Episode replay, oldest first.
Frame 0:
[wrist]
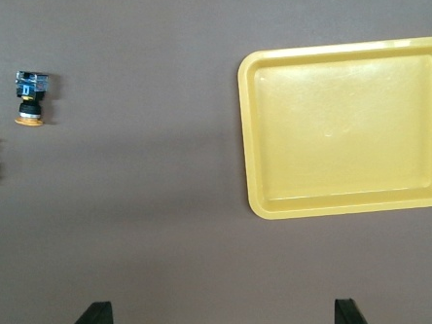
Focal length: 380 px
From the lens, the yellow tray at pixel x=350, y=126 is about 58.9 cm away.
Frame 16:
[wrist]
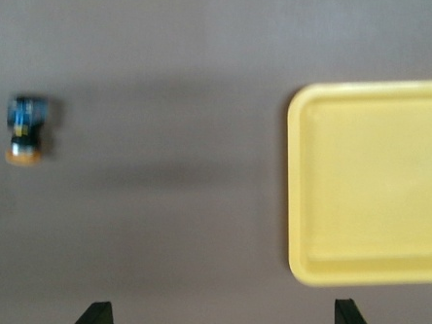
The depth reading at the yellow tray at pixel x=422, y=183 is 46.7 cm.
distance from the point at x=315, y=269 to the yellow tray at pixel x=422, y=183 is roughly 18.2 cm
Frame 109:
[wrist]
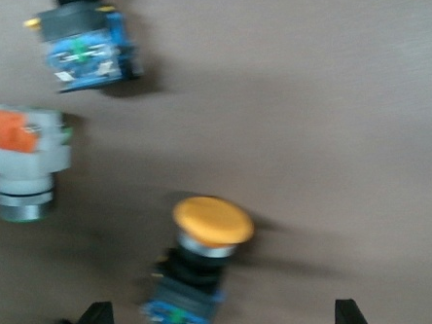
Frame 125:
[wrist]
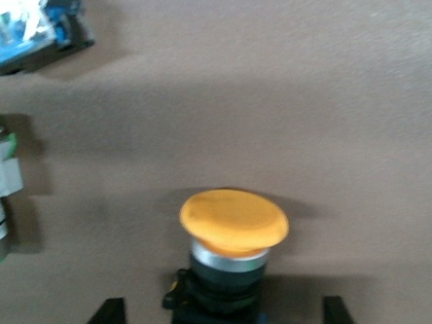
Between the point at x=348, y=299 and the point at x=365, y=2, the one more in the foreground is the point at x=365, y=2.
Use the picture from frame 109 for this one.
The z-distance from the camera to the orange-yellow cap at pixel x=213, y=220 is 19.2 cm.
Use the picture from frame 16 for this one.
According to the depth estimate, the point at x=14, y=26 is 46.8 cm from the camera.
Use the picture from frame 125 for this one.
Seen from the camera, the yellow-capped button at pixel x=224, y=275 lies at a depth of 13.4 cm.
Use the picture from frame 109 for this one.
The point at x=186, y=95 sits 20.4 cm from the camera.
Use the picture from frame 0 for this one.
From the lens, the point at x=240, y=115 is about 59.9 cm away.
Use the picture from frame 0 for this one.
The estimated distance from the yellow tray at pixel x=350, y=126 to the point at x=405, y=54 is 13.5 cm.
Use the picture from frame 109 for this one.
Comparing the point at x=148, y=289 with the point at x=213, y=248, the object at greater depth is the point at x=148, y=289.
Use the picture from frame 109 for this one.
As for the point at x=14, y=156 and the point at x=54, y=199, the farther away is the point at x=54, y=199.
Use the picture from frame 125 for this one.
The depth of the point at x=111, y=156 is 15.9 cm.
